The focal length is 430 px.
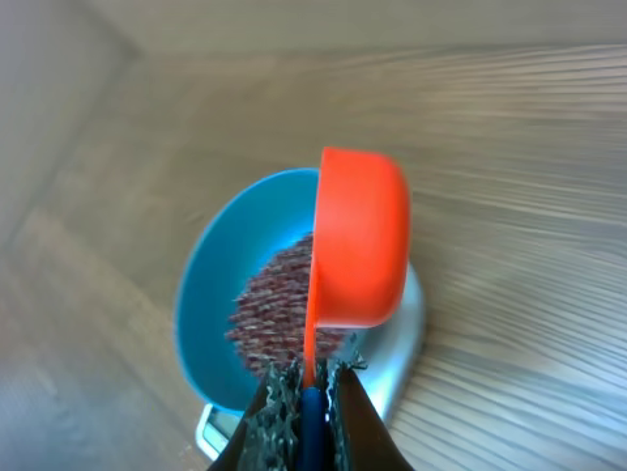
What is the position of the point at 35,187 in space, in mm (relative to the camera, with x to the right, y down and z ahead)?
(-559, -96, 865)

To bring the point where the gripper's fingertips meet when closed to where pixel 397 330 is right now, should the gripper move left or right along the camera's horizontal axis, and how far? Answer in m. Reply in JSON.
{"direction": "right", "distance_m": 0.055}

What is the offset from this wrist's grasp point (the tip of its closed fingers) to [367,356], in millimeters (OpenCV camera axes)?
(34, 47, 191)

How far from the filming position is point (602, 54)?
1.061 ft

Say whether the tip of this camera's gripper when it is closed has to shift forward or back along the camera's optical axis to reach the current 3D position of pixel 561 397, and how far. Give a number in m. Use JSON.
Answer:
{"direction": "forward", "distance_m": 0.153}

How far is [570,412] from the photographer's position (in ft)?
0.80

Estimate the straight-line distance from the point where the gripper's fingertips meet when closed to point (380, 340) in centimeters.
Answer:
19.9

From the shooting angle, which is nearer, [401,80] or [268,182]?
[268,182]

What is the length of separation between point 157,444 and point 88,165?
1.883 feet

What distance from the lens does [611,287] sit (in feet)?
0.84

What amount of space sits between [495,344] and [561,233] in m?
0.09

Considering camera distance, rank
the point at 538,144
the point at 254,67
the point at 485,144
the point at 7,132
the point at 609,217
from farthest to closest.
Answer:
the point at 7,132 → the point at 254,67 → the point at 485,144 → the point at 538,144 → the point at 609,217

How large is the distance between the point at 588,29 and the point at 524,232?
17.5 cm

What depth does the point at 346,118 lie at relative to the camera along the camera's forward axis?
456mm

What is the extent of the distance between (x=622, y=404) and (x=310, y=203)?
232 mm

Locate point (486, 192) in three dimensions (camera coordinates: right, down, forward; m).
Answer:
(0.136, -0.033, 0.329)

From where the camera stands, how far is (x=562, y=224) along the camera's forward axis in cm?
28.8

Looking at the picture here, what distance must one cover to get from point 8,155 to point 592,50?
93.7 centimetres

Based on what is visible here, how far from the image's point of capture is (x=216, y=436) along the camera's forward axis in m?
0.36

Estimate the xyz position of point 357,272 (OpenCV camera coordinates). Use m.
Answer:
(0.011, 0.010, 0.110)

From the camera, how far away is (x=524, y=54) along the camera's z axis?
364mm

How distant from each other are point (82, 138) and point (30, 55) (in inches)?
6.50

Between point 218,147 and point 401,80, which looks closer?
point 401,80

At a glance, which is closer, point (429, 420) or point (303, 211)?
point (429, 420)

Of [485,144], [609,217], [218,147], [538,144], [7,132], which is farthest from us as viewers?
[7,132]

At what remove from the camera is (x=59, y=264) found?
686mm

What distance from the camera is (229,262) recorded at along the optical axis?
0.35 metres
